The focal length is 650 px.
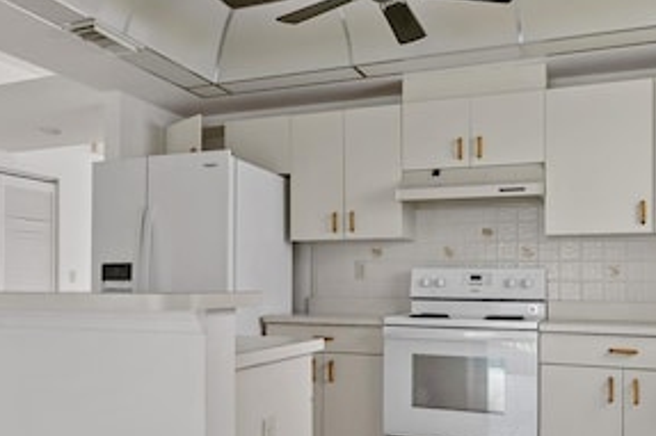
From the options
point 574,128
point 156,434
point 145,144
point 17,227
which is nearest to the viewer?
point 156,434

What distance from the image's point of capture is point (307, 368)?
76.8 inches

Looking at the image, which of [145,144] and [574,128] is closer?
[574,128]

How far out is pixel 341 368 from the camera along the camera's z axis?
11.8ft

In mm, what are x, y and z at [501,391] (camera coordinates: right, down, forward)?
(850, 859, 3143)

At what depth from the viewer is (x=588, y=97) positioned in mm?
3426

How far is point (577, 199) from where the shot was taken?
11.2ft

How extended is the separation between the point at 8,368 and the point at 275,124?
8.98 feet

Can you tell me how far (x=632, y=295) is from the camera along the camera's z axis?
355 centimetres

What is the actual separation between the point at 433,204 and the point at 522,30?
3.66 feet

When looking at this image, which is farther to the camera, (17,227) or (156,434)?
(17,227)

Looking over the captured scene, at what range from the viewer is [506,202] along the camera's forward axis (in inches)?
149

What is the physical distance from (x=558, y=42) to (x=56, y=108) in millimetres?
3198

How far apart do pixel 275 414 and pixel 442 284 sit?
2118 mm

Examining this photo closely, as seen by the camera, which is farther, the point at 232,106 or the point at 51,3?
the point at 232,106

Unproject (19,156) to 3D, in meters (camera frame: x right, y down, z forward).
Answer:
(-2.89, -0.56, 6.14)

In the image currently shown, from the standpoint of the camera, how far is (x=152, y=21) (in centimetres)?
331

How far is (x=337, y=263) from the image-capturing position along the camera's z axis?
13.8 feet

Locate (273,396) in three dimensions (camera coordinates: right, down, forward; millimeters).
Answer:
(-151, 493, 1749)

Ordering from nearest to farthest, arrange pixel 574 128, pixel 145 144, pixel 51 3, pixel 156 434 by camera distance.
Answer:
pixel 156 434 → pixel 51 3 → pixel 574 128 → pixel 145 144

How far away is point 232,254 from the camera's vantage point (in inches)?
139

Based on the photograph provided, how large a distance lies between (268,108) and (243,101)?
204 millimetres

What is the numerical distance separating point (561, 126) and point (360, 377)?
5.60 ft
